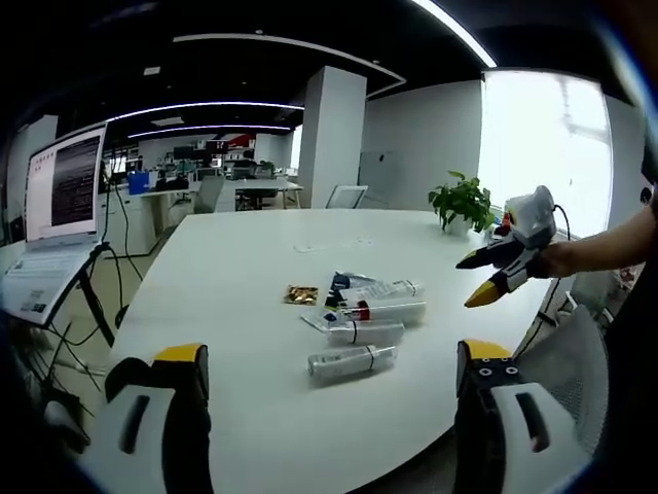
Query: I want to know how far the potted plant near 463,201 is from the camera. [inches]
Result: 37.1 in
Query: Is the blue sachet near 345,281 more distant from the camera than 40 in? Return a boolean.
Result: false
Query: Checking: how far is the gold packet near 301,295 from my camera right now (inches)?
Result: 17.0 in
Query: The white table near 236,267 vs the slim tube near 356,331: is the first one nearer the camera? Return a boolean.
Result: false
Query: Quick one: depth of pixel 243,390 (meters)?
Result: 0.212 m
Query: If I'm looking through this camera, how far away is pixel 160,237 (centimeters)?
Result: 232.7 cm
